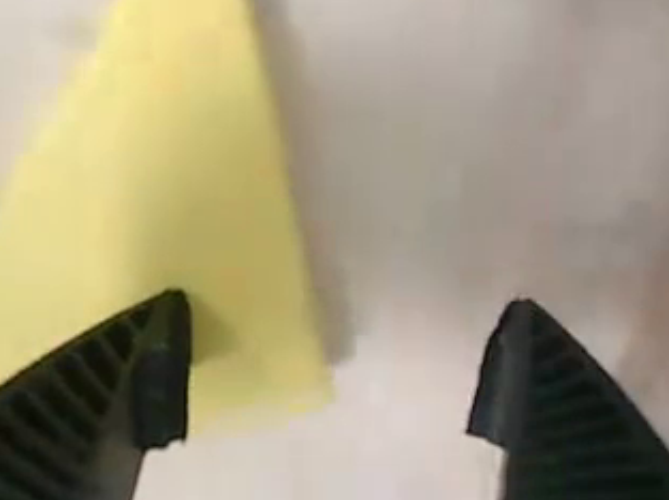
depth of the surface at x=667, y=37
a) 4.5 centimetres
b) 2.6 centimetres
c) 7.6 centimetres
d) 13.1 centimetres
d) 13.1 centimetres
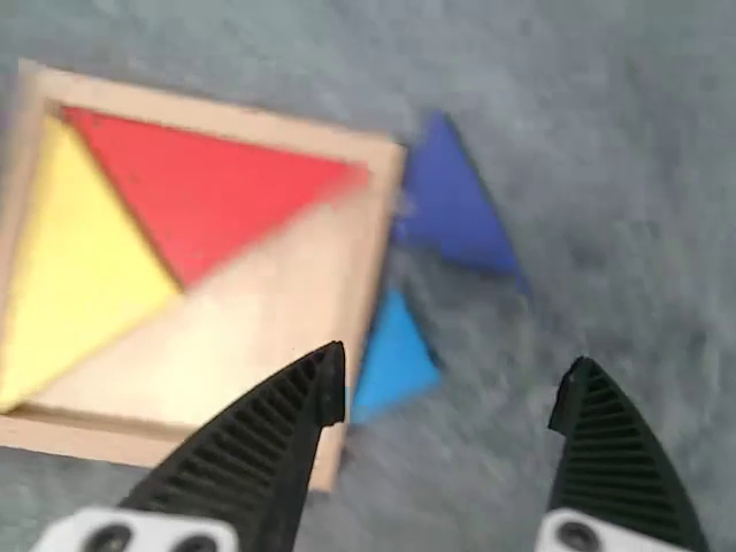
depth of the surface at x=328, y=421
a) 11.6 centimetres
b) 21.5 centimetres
a) 11.6 centimetres
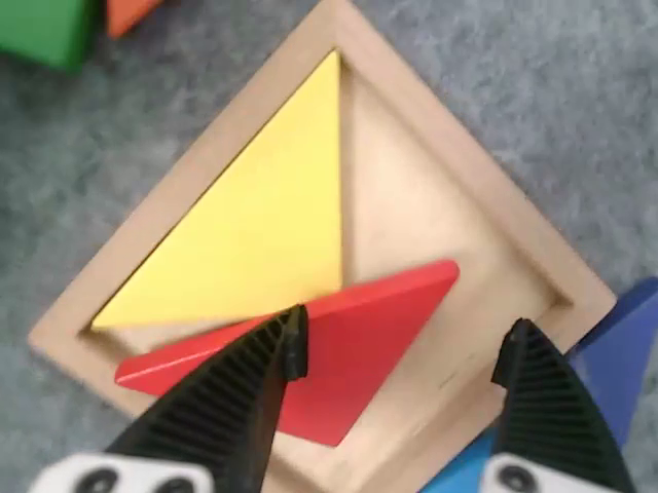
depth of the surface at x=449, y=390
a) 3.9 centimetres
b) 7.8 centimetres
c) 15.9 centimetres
c) 15.9 centimetres
